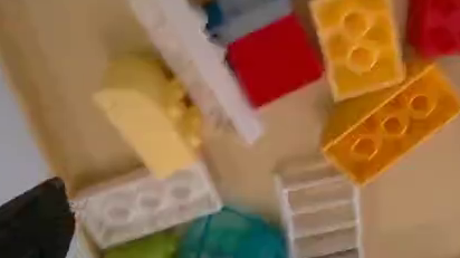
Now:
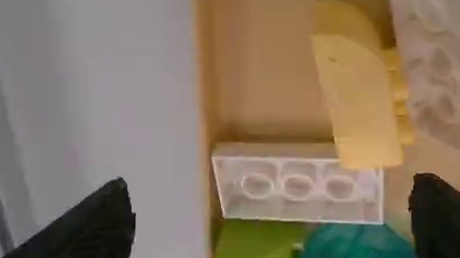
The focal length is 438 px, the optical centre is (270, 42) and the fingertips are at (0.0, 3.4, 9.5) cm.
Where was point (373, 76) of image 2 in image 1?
[147, 106]
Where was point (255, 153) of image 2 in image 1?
[109, 188]
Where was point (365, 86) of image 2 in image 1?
[144, 116]
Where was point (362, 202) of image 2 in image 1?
[206, 197]
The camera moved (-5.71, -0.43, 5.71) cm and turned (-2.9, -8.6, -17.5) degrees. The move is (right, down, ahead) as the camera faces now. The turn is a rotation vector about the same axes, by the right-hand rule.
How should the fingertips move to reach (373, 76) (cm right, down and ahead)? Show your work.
Same point in image 1: (147, 106)
Lens distortion: small
Without the rotation = (147, 106) rotated by (2.9, 8.6, 17.5) degrees = (205, 53)
Disparity in x = 205 - 373 = -168 px
Pixels from centre = 205 - 270 = -65 px
Depth = (focal length · move right - pixels from centre · move ahead) / disparity = (438 · (-5.71) - (-65) · 5.71) / (-168) = (-2500.98 - (-371.15)) / (-168) = -2129.83 / (-168) = 12.7 cm
Right of the camera = (x - centre x) · depth / focal length = (373 - 270) · 12.7 / 438 = 3.0 cm
Down from the camera = (y - centre y) · depth / focal length = (76 - 42) · 12.7 / 438 = 1.0 cm
Offset = (right, down, depth) - fingertips = (3.0, 1.0, 12.7) - (0.0, 3.4, 9.5) = (3.0, -2.4, 3.2) cm
Between the fingers? no
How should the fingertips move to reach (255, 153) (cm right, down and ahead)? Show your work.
Same point in image 1: (109, 188)
Lens distortion: small
Without the rotation = (109, 188) rotated by (2.9, 8.6, 17.5) degrees = (150, 116)
Disparity in x = 150 - 255 = -105 px
Pixels from centre = 150 - 270 = -120 px
Depth = (focal length · move right - pixels from centre · move ahead) / disparity = (438 · (-5.71) - (-120) · 5.71) / (-105) = (-2500.98 - (-685.2)) / (-105) = -1815.78 / (-105) = 17.3 cm
Right of the camera = (x - centre x) · depth / focal length = (255 - 270) · 17.3 / 438 = -0.6 cm
Down from the camera = (y - centre y) · depth / focal length = (153 - 42) · 17.3 / 438 = 4.4 cm
Offset = (right, down, depth) - fingertips = (-0.6, 4.4, 17.3) - (0.0, 3.4, 9.5) = (-0.6, 1.0, 7.8) cm
Between the fingers? no
